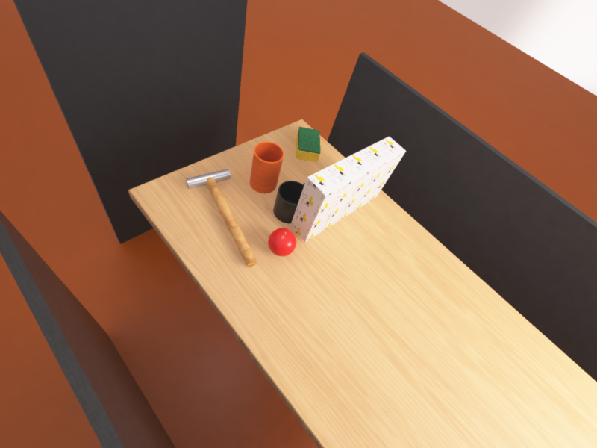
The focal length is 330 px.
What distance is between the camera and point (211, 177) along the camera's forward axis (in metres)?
0.824

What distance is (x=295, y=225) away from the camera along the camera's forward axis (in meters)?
0.800

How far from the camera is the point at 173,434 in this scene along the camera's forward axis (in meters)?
1.110

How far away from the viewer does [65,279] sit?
1.317m

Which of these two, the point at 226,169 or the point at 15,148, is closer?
the point at 226,169

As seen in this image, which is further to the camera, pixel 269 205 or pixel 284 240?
pixel 269 205

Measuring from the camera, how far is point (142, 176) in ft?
4.109

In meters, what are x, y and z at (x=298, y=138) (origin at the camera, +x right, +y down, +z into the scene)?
(-0.001, -0.256, 0.975)

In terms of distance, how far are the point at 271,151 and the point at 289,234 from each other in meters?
0.236

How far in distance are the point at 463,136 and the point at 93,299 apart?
4.758ft

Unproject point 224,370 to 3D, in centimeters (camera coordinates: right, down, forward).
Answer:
(-28.3, 56.6, 125.5)

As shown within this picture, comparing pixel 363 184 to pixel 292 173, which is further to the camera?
pixel 292 173

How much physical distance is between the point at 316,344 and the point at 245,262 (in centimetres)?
23.1

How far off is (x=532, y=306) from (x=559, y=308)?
0.070 m

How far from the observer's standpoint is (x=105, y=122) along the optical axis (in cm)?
99.3

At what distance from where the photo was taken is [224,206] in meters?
0.781

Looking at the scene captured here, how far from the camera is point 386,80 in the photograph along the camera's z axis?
40.59 inches
